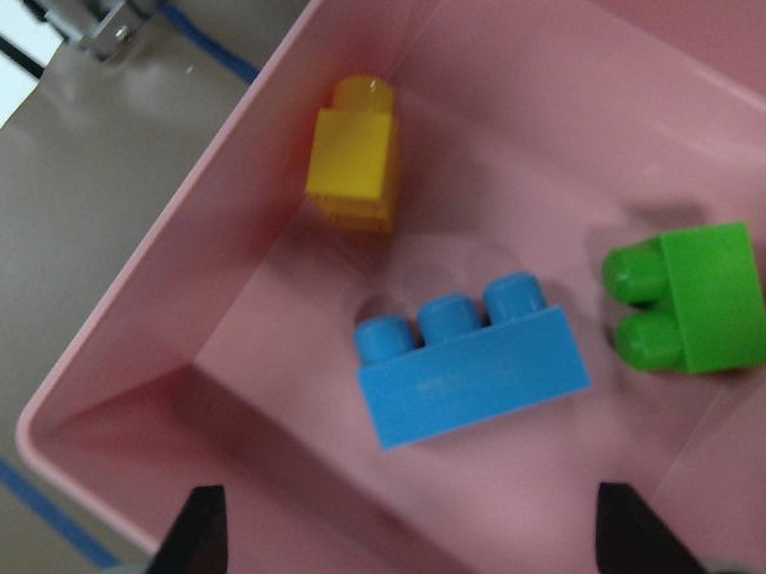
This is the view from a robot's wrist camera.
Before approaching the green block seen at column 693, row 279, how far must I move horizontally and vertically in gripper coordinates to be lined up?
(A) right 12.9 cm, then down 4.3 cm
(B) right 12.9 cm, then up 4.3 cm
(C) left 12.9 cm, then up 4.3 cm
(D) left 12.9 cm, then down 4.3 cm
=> (B)
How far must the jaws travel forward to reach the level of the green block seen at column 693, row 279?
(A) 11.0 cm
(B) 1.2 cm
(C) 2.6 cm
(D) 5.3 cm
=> (A)
